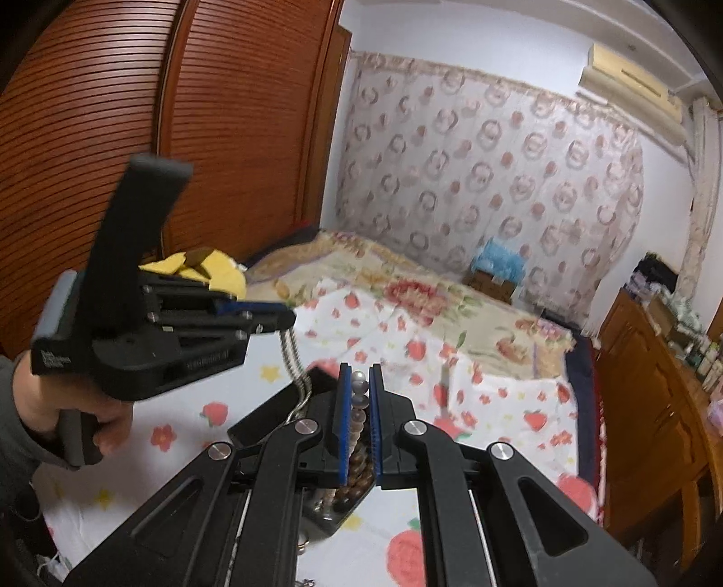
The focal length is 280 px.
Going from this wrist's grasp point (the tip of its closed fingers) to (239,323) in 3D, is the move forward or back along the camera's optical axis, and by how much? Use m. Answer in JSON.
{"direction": "forward", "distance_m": 0.025}

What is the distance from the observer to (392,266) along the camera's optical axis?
1.35 m

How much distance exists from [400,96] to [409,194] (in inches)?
31.22

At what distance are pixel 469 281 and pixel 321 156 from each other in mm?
1459

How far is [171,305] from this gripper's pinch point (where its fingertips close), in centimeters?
13.3

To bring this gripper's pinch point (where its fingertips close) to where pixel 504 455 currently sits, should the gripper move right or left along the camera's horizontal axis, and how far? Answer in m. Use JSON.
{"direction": "right", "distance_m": 0.039}

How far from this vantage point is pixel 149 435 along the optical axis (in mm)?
226

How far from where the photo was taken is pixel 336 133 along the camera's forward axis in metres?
1.94

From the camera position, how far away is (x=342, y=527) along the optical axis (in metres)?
0.20

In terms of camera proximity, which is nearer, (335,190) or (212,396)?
(212,396)

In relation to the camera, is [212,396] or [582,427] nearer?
[212,396]

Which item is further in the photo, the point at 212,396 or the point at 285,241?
the point at 285,241

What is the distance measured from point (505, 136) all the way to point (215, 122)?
1.73 meters

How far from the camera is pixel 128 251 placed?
0.08 metres

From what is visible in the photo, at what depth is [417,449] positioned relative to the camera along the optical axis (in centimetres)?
7.2

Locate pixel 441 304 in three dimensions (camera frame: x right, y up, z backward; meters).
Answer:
(0.344, 0.001, -1.144)

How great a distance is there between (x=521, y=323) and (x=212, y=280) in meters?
1.21

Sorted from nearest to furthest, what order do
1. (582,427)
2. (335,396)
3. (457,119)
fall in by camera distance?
(335,396)
(582,427)
(457,119)

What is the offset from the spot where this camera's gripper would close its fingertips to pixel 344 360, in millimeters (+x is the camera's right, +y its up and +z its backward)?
(-40, -102, -553)

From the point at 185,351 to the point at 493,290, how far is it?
183.8cm

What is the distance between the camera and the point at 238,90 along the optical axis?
2.239 feet

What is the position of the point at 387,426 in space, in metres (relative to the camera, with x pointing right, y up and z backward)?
(0.009, -0.039, -0.082)

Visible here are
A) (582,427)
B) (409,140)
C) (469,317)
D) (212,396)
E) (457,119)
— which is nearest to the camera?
(212,396)

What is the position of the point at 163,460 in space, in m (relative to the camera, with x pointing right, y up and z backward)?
(-0.213, -0.169, -0.208)

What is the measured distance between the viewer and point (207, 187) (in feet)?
2.60

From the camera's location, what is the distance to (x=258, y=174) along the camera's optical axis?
974mm

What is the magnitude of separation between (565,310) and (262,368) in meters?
2.07
